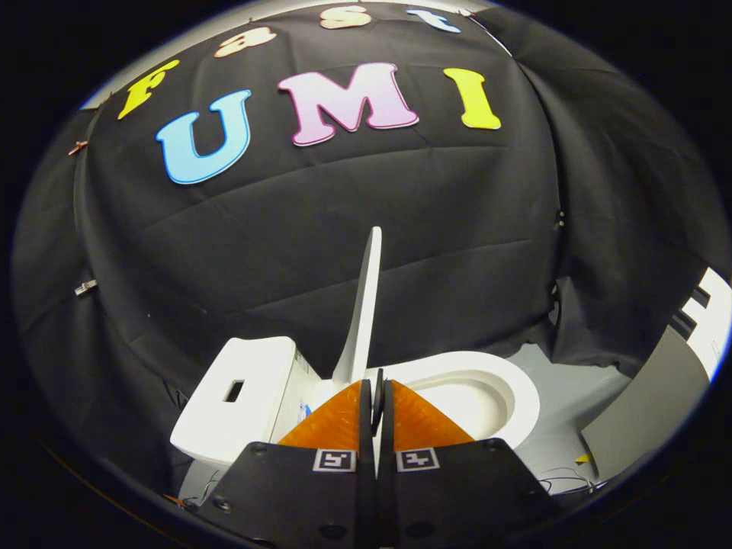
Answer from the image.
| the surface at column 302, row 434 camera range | 7.8 cm |
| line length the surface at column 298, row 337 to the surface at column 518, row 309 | 86.4 cm |
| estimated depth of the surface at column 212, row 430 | 25.7 cm |
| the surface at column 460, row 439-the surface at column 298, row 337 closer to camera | the surface at column 460, row 439 |
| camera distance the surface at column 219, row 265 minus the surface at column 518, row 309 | -27.1 cm |
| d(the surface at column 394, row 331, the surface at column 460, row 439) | 74.7 cm |
